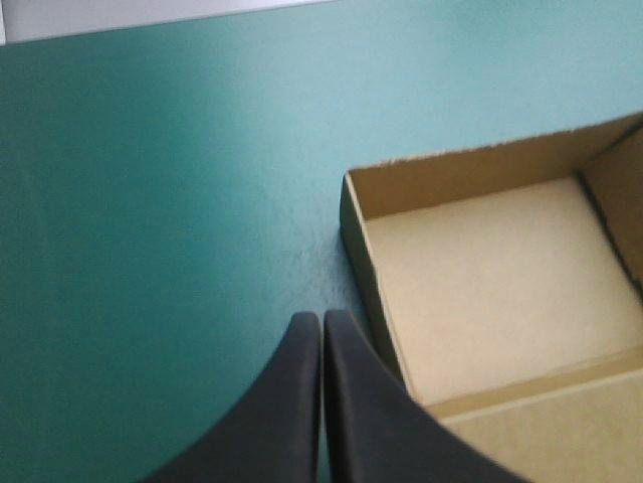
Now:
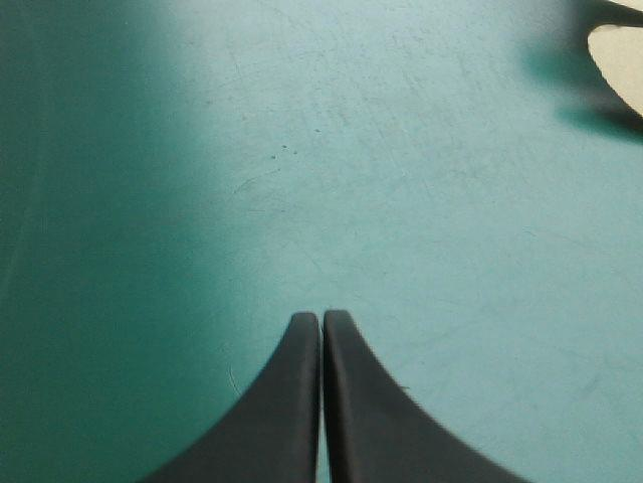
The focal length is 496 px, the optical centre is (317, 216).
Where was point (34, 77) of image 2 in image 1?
[44, 277]
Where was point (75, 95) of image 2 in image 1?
[80, 301]
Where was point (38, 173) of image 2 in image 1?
[50, 398]
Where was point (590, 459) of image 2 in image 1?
out of view
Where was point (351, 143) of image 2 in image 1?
hidden
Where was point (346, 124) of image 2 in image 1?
hidden
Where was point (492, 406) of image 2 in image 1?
out of view
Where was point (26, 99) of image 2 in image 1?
[38, 304]
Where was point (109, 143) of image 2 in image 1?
[107, 364]
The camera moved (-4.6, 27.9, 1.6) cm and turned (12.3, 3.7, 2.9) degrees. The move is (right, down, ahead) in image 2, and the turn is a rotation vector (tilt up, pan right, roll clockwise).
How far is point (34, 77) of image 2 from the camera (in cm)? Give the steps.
In image 1: (44, 277)
Lens distortion: small
Corrected for the turn = (44, 277) rotated by (-12.3, -3.7, -2.9) degrees = (-10, 411)
Disparity in y = 411 - 77 = 334 px
Pixels from centre = 411 - 216 = 195 px
Depth = (focal length * move down - pixels from centre * move ahead) / disparity = (496 * 27.9 - 195 * 1.6) / 334 = (13838.4 - 312) / 334 = 13526.4 / 334 = 40.5 cm
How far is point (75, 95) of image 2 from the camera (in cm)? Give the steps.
In image 1: (80, 301)
Lens distortion: small
Corrected for the turn = (80, 301) rotated by (-12.3, -3.7, -2.9) degrees = (29, 436)
Disparity in y = 436 - 95 = 341 px
Pixels from centre = 436 - 216 = 220 px
Depth = (focal length * move down - pixels from centre * move ahead) / disparity = (496 * 27.9 - 220 * 1.6) / 341 = (13838.4 - 352) / 341 = 13486.4 / 341 = 39.5 cm
